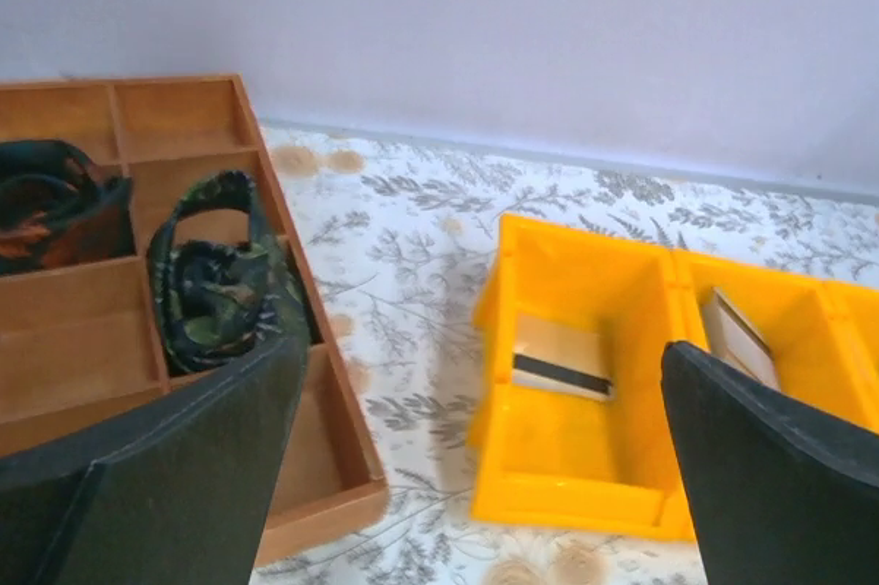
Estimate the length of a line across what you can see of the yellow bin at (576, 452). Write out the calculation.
Actual size ≈ 18.0 cm
Edge pixels: (579, 528), (590, 234)
Apparent size = √((590 - 579)² + (528 - 234)²) = 294 px
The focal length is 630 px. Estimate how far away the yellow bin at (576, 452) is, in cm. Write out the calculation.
Depth = focal length · actual size / apparent size = 630 · 18.0 / 294 = 38.6 cm
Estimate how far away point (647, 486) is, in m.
0.362
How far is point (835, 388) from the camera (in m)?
0.402
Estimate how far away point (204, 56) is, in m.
0.501
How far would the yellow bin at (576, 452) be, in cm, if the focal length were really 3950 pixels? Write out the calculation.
Depth = focal length · actual size / apparent size = 3950 · 18.0 / 294 = 241.8 cm
